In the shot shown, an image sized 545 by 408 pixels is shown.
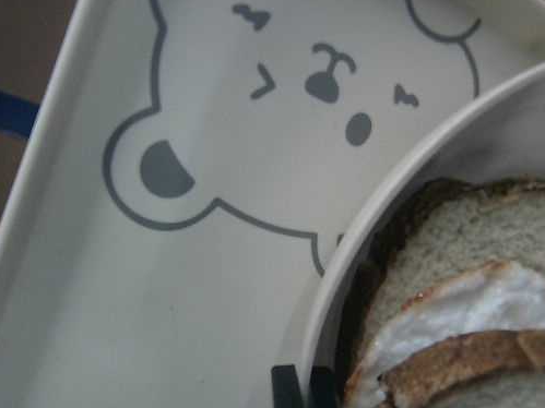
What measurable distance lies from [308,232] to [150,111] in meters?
0.070

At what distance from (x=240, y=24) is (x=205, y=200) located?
0.058 m

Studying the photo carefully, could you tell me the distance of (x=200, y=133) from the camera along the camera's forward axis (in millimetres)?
165

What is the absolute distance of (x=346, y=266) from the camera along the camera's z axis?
0.565ft

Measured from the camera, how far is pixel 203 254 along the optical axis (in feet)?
0.565

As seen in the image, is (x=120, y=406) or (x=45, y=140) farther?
(x=120, y=406)

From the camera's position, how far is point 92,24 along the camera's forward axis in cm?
14.8

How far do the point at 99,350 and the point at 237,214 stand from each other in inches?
2.54

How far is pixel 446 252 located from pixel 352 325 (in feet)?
0.133

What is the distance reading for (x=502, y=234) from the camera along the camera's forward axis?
6.98 inches

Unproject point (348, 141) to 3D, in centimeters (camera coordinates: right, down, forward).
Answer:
(2.7, -2.3, 18.3)

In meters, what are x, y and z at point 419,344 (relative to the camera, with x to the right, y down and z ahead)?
(0.048, 0.046, 0.164)

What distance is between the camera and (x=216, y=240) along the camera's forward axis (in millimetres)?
173

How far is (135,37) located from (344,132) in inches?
3.03

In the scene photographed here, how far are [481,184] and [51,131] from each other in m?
0.147

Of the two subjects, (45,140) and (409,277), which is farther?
(409,277)

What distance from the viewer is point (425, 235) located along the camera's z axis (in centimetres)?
17.3

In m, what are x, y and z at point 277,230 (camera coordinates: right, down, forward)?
(0.002, 0.010, 0.180)

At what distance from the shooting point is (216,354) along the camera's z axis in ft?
0.555

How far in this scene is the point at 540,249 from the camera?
0.179 m
